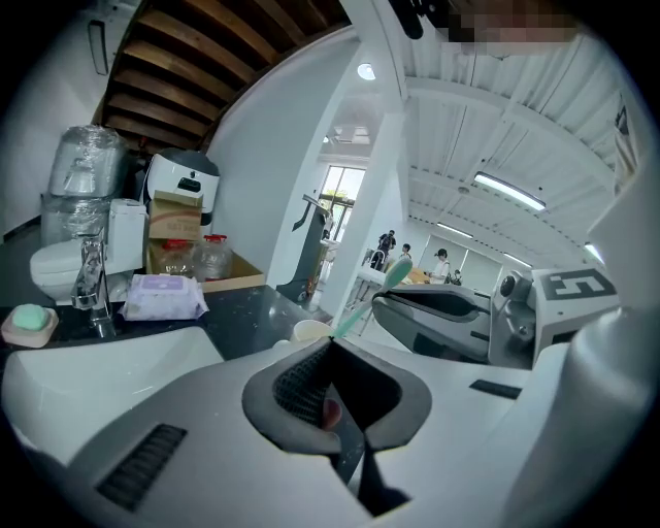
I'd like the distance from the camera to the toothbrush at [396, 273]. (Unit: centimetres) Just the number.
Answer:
13.5
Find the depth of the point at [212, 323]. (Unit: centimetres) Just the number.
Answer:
30.2
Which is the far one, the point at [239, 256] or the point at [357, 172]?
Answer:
point at [357, 172]
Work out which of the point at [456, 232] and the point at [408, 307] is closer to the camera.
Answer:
point at [408, 307]
